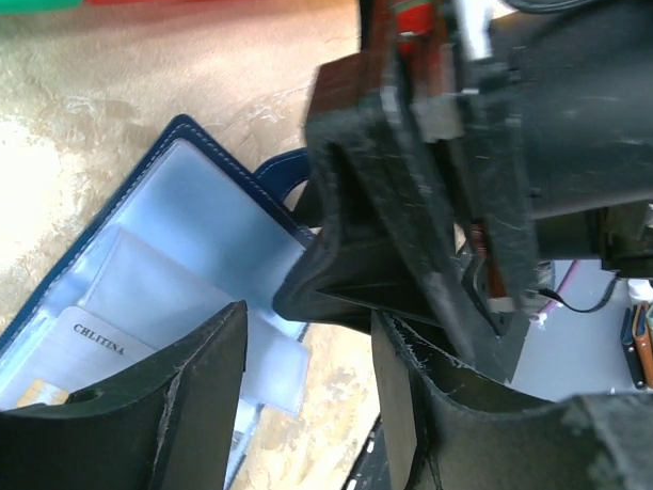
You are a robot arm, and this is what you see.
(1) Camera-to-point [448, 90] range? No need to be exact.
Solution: approx. 70 millimetres
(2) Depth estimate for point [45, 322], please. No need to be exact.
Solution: approx. 128 millimetres
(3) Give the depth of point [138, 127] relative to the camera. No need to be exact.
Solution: approx. 158 millimetres
